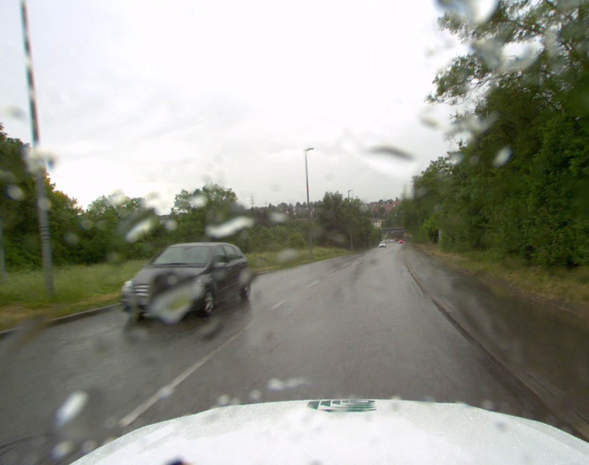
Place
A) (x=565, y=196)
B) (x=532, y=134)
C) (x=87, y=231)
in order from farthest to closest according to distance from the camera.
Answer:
(x=87, y=231)
(x=532, y=134)
(x=565, y=196)

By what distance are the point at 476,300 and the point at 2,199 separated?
24.1 m

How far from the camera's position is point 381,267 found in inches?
914

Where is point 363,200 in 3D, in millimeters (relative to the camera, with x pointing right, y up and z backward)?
(13541, 5920, -78817)

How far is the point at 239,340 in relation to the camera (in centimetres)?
660

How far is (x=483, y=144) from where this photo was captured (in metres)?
15.1

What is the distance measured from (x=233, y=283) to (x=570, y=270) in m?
8.16

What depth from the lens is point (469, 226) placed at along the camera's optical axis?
74.8ft

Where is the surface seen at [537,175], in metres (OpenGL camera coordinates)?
(6.29, 1.45, -10.19)

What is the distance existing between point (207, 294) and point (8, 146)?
2152 cm

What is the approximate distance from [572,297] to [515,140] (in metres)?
5.42

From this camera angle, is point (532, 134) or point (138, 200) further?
point (138, 200)

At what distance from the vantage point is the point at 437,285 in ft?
40.3

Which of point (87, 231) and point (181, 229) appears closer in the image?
point (87, 231)

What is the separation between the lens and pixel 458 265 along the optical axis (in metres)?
20.4

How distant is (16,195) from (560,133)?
2626 cm

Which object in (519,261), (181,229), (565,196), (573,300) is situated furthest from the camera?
(181,229)

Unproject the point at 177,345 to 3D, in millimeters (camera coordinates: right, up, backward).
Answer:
(-2437, -2395, -9113)

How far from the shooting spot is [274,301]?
11102 millimetres

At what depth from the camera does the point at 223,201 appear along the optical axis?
63.2 meters

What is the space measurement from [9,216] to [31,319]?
2002cm

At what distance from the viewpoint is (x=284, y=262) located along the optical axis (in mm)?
30776

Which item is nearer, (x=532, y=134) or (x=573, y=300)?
(x=573, y=300)
